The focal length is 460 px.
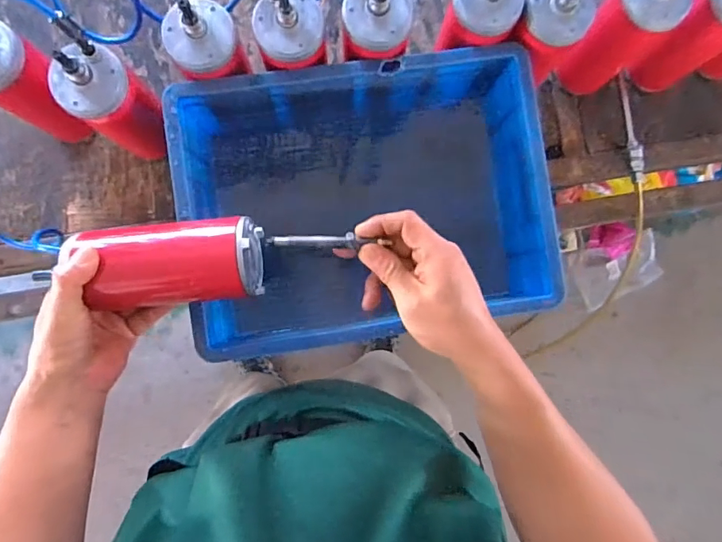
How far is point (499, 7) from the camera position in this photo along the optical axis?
0.475 metres

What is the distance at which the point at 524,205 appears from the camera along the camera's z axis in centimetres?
52.9

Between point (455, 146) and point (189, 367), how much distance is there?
1.008m

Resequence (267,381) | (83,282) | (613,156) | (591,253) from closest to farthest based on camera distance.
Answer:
(83,282)
(613,156)
(267,381)
(591,253)

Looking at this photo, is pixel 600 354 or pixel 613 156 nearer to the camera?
pixel 613 156

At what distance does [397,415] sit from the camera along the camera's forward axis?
50.2cm

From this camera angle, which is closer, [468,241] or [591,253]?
[468,241]

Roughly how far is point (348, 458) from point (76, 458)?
0.230 m

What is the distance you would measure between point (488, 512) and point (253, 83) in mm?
462

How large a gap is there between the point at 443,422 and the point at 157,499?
35.7 cm

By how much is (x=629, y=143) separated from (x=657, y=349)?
3.611ft

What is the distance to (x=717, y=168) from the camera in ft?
4.080

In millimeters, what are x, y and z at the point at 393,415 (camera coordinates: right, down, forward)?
(35, 157, 495)

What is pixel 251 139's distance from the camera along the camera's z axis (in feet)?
1.885

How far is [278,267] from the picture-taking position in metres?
0.605

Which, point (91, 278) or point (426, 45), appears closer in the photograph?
point (91, 278)

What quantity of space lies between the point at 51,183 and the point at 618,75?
2.582ft

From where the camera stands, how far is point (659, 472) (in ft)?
5.311

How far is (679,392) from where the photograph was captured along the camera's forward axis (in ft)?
4.827

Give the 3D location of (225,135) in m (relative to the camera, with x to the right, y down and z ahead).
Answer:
(-0.165, -0.165, 0.557)

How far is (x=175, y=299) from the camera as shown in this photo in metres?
0.457

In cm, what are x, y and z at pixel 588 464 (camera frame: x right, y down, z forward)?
(18.3, 15.6, 36.8)

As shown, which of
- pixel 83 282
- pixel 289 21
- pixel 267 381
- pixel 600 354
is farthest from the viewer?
pixel 600 354
